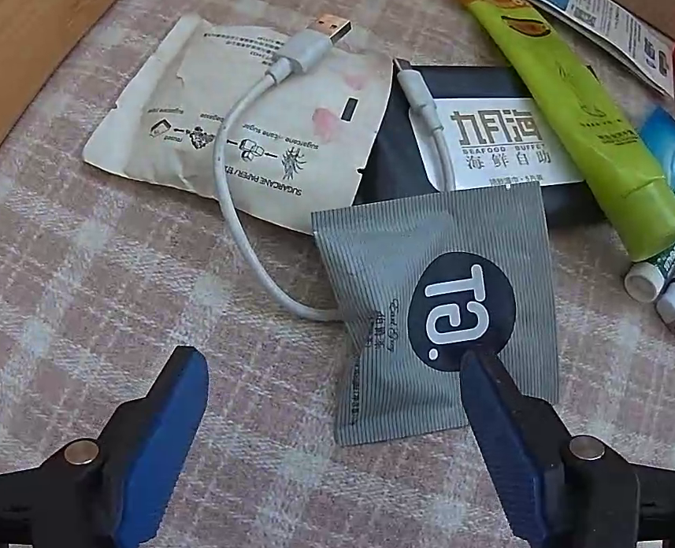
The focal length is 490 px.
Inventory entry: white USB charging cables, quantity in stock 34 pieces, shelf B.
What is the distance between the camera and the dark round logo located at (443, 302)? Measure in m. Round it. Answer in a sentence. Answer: The depth of the dark round logo located at (443, 302) is 0.14 metres.
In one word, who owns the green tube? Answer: Can't tell: a photo doesn't show ownership.
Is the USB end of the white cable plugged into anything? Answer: No, it's unplugged
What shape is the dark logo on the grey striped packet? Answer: Roughly round
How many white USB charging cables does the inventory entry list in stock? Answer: The entry lists 34 pieces in stock.
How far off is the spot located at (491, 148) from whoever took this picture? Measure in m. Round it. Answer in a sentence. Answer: The spot located at (491, 148) lies at roughly 0.16 metres from the camera.
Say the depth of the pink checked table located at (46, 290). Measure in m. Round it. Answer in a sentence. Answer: The range from the camera to the pink checked table located at (46, 290) is 0.14 metres.
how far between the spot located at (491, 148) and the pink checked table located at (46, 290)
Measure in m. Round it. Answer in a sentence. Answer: The Euclidean distance from the spot located at (491, 148) to the pink checked table located at (46, 290) measures 0.16 metres.
